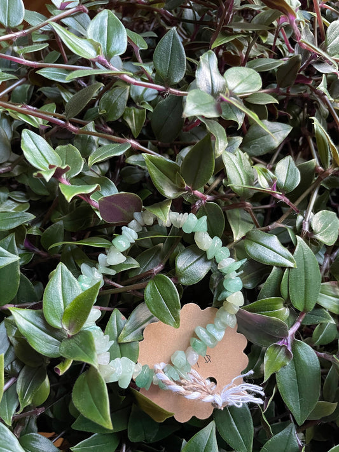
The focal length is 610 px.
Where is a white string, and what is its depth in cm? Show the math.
Pixel: (210, 389)
Endpoints: (156, 376), (263, 395)
Size in pixels = sqrt((263 - 156)^2 + (395 - 376)^2) = 109 px
True size: about 4.3 cm
Distance = focal length * true size / size in pixels = 610 * 4.3 / 109 = 24.1 cm
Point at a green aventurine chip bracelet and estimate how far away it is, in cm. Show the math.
Pixel: (199, 344)
Endpoints: (145, 211), (197, 398)
Size in pixels = sqrt((197 - 145)^2 + (398 - 211)^2) = 194 px
True size: about 7.9 cm
Distance = focal length * true size / size in pixels = 610 * 7.9 / 194 = 24.8 cm
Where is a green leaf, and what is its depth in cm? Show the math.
Pixel: (300, 381)
Endpoints: (298, 424), (302, 342)
Size in pixels = sqrt((302 - 298)^2 + (424 - 342)^2) = 82 px
True size: about 3.4 cm
Distance = focal length * true size / size in pixels = 610 * 3.4 / 82 = 25.3 cm
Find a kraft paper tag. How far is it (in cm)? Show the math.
Pixel: (205, 365)
Endpoints: (162, 407), (215, 309)
Size in pixels = sqrt((215 - 162)^2 + (407 - 309)^2) = 111 px
True size: about 4.7 cm
Distance = focal length * true size / size in pixels = 610 * 4.7 / 111 = 25.8 cm
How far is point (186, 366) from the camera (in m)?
0.25
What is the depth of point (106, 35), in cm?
26.4
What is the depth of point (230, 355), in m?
0.26
